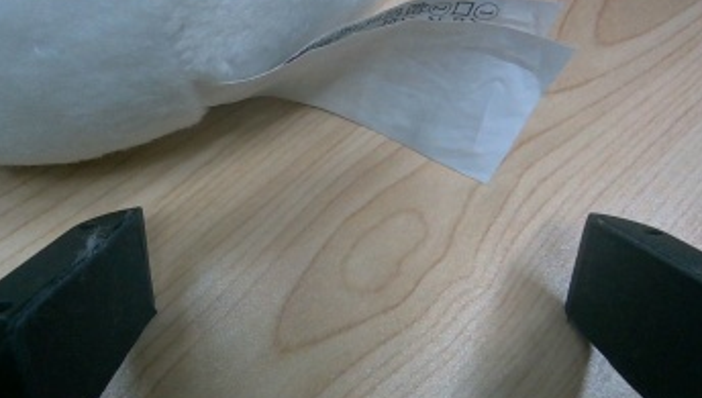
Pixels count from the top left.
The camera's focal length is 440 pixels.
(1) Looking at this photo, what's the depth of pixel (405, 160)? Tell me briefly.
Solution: Pixel (405, 160) appears at a camera distance of 116 millimeters.
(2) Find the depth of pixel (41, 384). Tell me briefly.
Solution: In this image, the depth of pixel (41, 384) is roughly 54 millimeters.
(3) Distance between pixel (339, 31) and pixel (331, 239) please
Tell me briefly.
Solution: Pixel (339, 31) and pixel (331, 239) sit about 46 millimeters from each other.
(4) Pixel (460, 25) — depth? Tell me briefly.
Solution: Measured from the camera, pixel (460, 25) is 97 millimeters away.
